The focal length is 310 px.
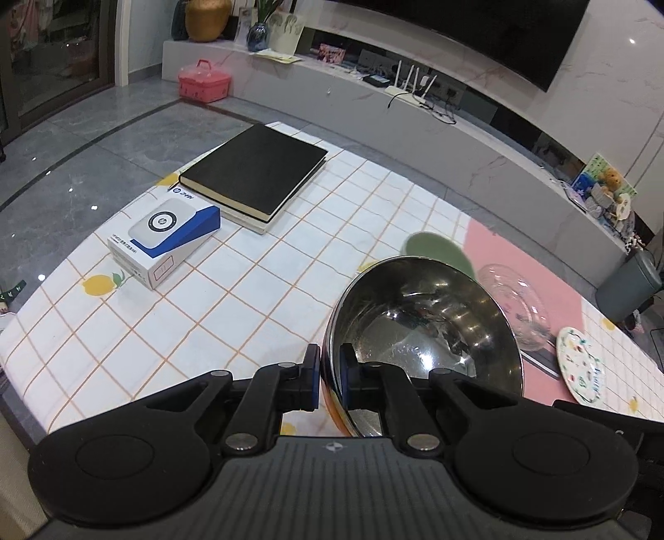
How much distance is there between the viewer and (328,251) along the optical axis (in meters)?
0.38

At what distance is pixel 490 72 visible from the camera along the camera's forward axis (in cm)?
115.4

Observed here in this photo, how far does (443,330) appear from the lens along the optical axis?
19.6 centimetres

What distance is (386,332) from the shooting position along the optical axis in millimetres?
190

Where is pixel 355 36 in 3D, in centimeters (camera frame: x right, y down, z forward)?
(12.2, -129.8, 129.8)

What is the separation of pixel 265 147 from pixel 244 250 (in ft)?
0.65

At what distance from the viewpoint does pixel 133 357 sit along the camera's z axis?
235mm

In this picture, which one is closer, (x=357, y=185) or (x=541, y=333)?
(x=541, y=333)

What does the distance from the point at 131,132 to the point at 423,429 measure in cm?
163.5

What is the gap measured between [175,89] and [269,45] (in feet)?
2.19

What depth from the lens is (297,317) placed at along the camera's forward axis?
309mm

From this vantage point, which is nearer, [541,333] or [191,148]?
[541,333]

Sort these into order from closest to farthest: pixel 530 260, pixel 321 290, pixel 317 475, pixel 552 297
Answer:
1. pixel 317 475
2. pixel 321 290
3. pixel 552 297
4. pixel 530 260

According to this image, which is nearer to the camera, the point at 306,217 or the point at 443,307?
the point at 443,307

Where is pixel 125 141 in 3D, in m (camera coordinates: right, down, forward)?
(-0.949, -0.622, 1.087)

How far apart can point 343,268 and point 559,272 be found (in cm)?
149.3

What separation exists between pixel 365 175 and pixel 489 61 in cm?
129.6

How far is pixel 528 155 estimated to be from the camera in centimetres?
135.6

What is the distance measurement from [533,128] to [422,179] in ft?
2.39

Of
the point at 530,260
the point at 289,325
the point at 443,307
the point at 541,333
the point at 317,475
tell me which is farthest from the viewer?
the point at 530,260

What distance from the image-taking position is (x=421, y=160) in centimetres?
140.2

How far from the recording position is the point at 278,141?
1.526 ft

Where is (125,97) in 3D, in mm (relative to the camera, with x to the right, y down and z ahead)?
(-1298, -1127, 1372)
